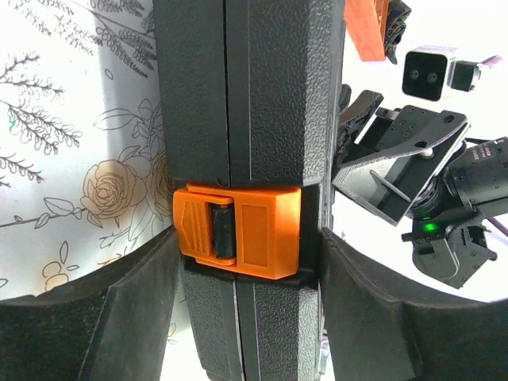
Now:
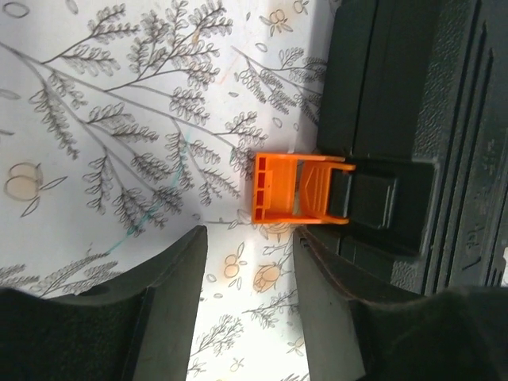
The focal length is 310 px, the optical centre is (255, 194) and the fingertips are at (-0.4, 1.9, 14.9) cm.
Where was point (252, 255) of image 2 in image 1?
[85, 255]
